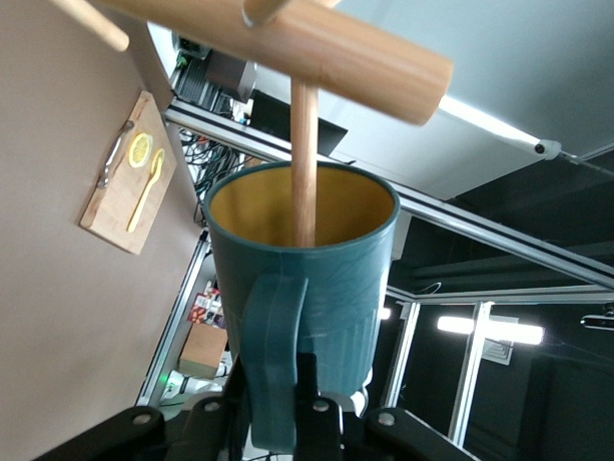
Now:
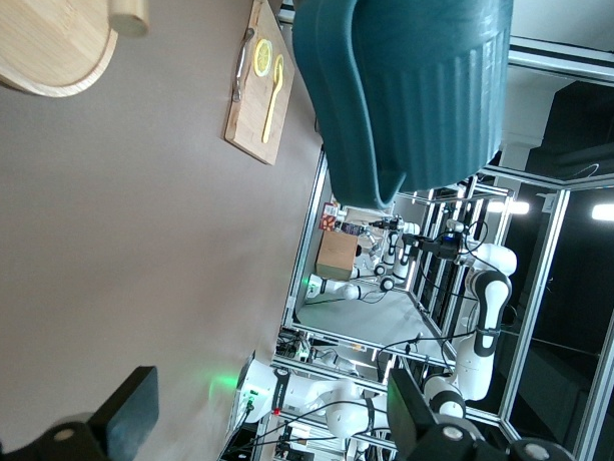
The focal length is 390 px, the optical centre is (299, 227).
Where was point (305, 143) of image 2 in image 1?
[181, 233]
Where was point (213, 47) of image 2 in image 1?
[82, 132]
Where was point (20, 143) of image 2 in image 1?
out of view
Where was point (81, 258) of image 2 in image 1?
out of view
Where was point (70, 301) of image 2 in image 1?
out of view
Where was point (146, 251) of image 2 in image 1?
out of view
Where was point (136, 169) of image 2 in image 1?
out of view
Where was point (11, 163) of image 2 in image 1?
out of view
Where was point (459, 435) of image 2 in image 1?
on the gripper
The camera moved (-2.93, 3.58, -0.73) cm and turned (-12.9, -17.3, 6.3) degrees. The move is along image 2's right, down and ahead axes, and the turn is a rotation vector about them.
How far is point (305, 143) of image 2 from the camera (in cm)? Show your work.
Match in image 1: (181, 233)
Lens distortion: small
Without the rotation = (181, 233) rotated by (12.9, 17.3, -6.3) degrees = (298, 151)
Disparity in y = 151 - 143 = 8 px, too small to triangulate
Estimated depth ≈ 148.4 cm
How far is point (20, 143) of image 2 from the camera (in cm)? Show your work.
Match in image 1: out of view, so can't triangulate
Estimated depth ≈ 28.5 cm
